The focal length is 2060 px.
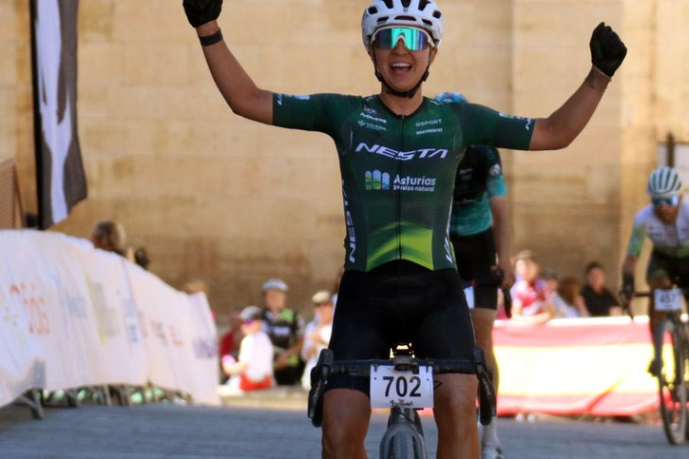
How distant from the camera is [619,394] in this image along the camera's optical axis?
1876 centimetres

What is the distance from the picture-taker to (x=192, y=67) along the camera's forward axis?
80.2ft

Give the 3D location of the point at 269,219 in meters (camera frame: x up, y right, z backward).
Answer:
(0.11, -0.89, -24.38)

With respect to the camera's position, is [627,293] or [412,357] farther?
[627,293]

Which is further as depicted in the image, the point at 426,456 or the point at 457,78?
the point at 457,78

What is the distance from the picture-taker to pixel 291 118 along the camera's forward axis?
7.00 m

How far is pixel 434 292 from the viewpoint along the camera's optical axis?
270 inches

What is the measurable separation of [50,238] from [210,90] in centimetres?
910

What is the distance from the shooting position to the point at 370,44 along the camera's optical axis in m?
7.04

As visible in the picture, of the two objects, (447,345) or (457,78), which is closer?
(447,345)

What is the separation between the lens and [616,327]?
61.7 feet

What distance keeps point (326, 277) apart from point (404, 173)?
57.1 feet

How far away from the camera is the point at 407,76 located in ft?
22.8

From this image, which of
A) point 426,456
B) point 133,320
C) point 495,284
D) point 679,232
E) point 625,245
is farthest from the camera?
point 625,245

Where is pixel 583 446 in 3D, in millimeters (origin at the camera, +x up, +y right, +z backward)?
(-1519, 1672, -14452)

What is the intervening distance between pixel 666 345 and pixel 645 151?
6.33 meters

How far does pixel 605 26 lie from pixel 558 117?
43 cm

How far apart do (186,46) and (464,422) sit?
18.1 metres

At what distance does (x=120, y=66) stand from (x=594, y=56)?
59.0 ft

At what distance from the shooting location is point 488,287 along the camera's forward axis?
1048 centimetres

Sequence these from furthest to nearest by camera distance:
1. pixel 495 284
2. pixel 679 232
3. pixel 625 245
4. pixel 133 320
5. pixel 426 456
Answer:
pixel 625 245 → pixel 133 320 → pixel 679 232 → pixel 495 284 → pixel 426 456

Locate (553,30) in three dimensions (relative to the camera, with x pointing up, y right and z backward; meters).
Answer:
(2.30, 2.42, -23.83)

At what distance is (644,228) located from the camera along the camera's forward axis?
1441cm
